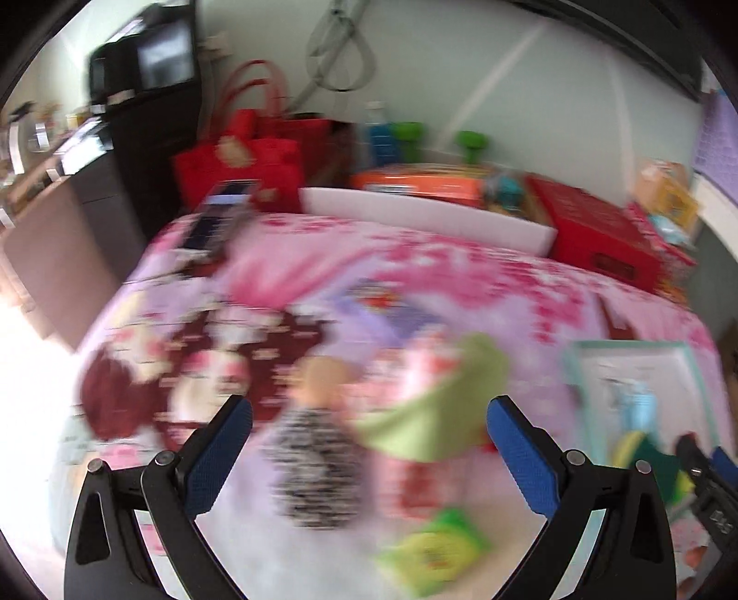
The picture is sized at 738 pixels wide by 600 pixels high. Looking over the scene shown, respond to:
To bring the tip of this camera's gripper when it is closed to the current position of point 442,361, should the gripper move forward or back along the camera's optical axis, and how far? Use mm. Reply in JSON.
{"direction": "forward", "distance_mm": 40}

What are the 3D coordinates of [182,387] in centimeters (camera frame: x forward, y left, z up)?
(22.7, 17.9, -6.8)

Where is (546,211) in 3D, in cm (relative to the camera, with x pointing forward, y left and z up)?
(45.2, -35.5, 21.0)

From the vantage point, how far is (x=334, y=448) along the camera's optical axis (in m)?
0.177

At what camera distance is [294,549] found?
0.148 m

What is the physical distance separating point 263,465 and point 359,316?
0.164 m

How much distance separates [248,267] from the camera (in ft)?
1.114

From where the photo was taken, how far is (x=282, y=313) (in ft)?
0.953

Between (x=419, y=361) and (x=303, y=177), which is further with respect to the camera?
(x=303, y=177)

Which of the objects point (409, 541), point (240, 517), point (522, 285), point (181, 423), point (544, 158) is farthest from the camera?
point (544, 158)

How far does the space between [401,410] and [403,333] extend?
4.07 inches

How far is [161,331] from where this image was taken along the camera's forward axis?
258mm

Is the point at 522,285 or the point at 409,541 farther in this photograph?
the point at 522,285

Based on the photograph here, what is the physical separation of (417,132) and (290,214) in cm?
33.2

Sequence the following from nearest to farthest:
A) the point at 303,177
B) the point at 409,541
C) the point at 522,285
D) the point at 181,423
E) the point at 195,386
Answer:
the point at 409,541 → the point at 181,423 → the point at 195,386 → the point at 522,285 → the point at 303,177

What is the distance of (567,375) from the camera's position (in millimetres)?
241

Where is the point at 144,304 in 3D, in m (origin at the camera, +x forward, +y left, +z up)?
(0.272, 0.277, 0.016)

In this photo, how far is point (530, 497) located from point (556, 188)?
26.09 inches

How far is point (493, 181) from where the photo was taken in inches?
16.04

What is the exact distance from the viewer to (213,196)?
39.2cm

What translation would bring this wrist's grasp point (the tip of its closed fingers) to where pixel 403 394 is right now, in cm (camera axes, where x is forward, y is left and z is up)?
(4.2, -2.3, -1.3)

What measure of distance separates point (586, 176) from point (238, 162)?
2.661 feet

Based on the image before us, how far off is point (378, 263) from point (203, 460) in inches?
12.07

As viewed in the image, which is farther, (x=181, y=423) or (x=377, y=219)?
(x=377, y=219)

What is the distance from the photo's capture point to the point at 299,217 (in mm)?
423

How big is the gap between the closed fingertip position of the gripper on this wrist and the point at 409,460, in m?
0.070

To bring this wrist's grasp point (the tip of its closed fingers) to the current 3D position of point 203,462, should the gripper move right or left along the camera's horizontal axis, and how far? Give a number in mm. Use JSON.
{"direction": "left", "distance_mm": 48}
